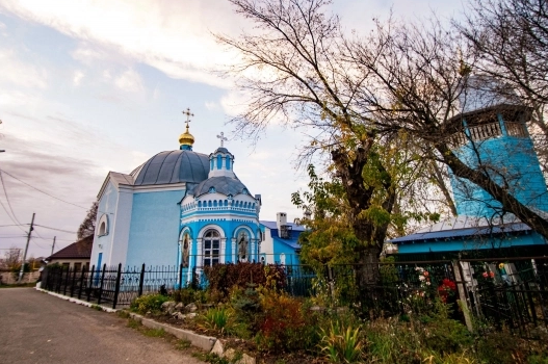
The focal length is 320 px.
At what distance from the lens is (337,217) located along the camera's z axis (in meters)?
9.47

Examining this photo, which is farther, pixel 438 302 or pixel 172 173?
pixel 172 173

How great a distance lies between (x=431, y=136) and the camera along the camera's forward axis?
26.5 ft

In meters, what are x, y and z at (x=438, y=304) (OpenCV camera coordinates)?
(2.35, 1.75, 4.66)

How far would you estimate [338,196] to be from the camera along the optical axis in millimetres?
8687

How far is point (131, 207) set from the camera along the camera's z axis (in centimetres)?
2086

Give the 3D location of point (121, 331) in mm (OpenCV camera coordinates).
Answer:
(-3740, 3644, 7944)

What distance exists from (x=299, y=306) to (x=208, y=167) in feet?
60.1

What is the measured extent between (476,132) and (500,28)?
315 centimetres

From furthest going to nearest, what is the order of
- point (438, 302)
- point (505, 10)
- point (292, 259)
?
point (292, 259)
point (505, 10)
point (438, 302)

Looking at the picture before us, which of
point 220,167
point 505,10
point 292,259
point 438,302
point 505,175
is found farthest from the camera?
point 292,259

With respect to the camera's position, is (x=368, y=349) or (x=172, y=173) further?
(x=172, y=173)

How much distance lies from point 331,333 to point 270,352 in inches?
42.3

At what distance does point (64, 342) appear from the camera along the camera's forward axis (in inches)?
270

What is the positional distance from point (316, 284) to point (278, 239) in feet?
61.1

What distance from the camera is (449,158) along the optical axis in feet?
26.9

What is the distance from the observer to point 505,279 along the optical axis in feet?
24.3

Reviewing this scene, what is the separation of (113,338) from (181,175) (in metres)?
14.8

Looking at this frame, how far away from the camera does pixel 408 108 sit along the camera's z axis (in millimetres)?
8703

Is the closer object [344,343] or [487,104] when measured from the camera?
[344,343]

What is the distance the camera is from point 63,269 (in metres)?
17.4

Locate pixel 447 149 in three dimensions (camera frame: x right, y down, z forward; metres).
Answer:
(4.41, -0.84, 8.17)

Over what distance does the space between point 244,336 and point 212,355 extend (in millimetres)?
639
